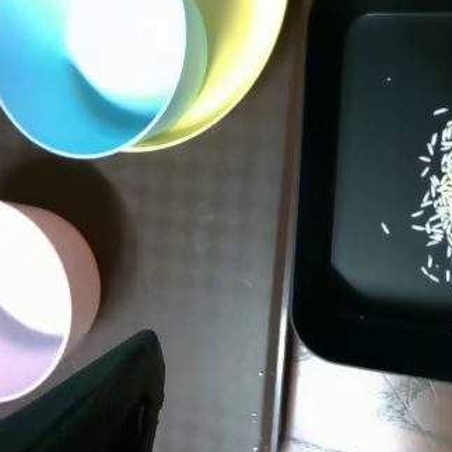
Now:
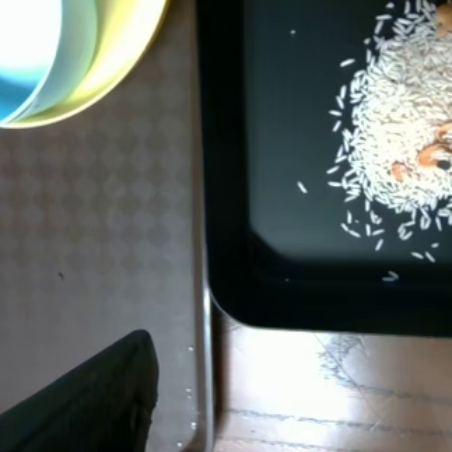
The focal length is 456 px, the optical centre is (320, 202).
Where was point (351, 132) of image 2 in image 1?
[439, 178]
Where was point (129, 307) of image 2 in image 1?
[206, 327]
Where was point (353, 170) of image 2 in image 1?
[438, 215]
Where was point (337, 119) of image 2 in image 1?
[426, 165]
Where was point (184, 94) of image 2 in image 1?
[279, 130]
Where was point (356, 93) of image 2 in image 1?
[447, 141]
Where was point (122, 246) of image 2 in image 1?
[206, 269]
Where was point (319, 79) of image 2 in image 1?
[411, 125]
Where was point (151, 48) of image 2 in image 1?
[255, 85]
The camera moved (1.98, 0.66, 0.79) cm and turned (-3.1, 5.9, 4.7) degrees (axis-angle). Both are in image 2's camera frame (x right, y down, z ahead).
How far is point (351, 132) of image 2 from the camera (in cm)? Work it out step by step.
Match in image 1: (439, 178)
Lens distortion: small
Corrected for the turn = (439, 178) rotated by (3.1, -5.9, -4.7) degrees = (387, 146)
Shift in x = 387 - 351 = 36 px
Pixels from centre = 387 - 320 = 67 px
Depth = (focal length * move right - pixels from centre * move ahead) / shift = (456 * 1.98 - 67 * 0.79) / 36 = (902.88 - 52.93) / 36 = 849.95 / 36 = 23.6 cm
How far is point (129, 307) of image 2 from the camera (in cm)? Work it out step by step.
Match in image 1: (206, 327)
Lens distortion: small
Corrected for the turn = (206, 327) rotated by (3.1, -5.9, -4.7) degrees = (167, 315)
Shift in x = 167 - 129 = 38 px
Pixels from centre = 167 - 320 = -153 px
Depth = (focal length * move right - pixels from centre * move ahead) / shift = (456 * 1.98 - (-153) * 0.79) / 38 = (902.88 - (-120.87)) / 38 = 1023.75 / 38 = 26.9 cm
